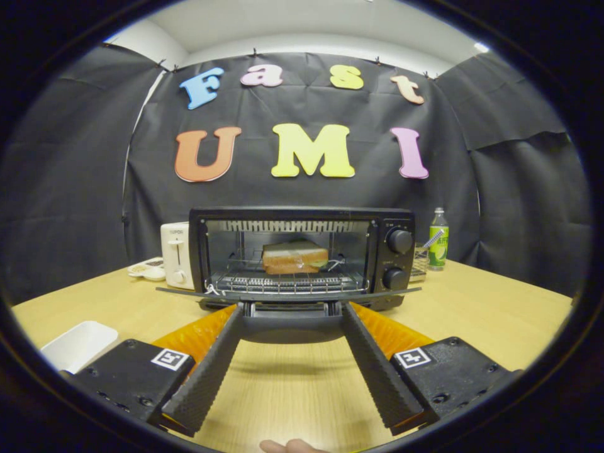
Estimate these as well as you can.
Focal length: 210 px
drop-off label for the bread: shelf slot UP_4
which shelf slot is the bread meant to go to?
shelf slot UP_4
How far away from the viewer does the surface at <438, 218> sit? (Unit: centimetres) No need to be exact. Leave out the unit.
52
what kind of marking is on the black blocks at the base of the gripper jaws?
black and white square markers
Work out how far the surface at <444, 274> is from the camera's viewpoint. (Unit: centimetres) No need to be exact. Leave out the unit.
49
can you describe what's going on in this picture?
a two-jaw gripper is reaching toward a black toaster oven on a light wooden table, with a piece of bread inside the oven. a white toaster sits to its left and a green-labelled bottle to its right. black curtains hang behind, with colourful letters spelling out fast umi.
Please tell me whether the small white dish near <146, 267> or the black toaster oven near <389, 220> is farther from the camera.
small white dish
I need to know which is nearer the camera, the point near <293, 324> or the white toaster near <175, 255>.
point near <293, 324>
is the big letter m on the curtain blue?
no, the letter m is yellow.
